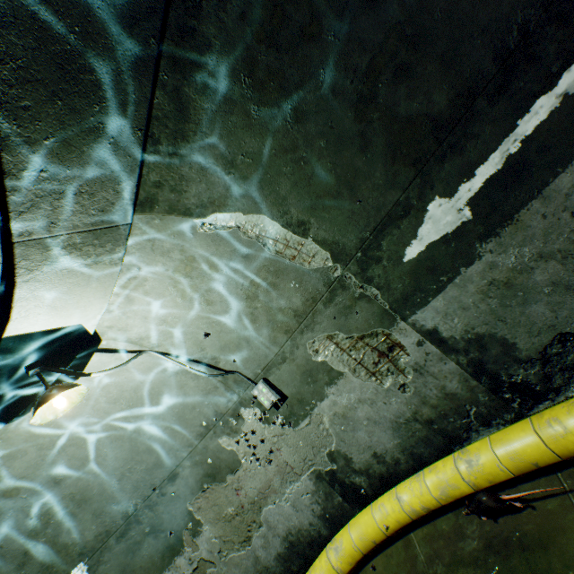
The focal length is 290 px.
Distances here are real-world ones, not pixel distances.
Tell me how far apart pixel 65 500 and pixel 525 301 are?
6.14 metres

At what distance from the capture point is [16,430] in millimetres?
3354

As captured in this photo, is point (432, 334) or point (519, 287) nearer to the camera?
point (519, 287)

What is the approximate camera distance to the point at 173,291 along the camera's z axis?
3.57 meters

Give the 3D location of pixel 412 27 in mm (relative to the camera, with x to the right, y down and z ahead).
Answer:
(959, -1990, 2199)

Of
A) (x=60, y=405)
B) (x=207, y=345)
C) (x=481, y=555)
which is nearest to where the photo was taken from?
(x=60, y=405)

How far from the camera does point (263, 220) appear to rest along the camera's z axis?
3.22 meters

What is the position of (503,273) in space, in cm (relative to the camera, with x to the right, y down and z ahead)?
(209, -13, 277)

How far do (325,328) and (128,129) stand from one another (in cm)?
307

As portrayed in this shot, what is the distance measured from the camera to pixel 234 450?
4.68 m

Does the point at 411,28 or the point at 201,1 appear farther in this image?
the point at 411,28

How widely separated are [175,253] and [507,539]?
4.51 meters

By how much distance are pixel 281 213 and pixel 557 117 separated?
95.2 inches

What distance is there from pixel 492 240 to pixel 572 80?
126cm

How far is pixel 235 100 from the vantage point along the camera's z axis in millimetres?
2314

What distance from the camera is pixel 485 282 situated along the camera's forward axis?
2.87m

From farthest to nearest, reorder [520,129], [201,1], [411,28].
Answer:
[520,129] → [411,28] → [201,1]

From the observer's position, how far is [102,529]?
412 centimetres

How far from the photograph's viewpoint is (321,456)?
442 centimetres

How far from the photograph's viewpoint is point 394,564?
367 centimetres

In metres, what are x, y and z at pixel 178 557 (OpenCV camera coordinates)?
(-1.60, 4.00, 4.24)

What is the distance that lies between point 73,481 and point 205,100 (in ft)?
16.7

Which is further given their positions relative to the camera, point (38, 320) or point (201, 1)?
point (38, 320)
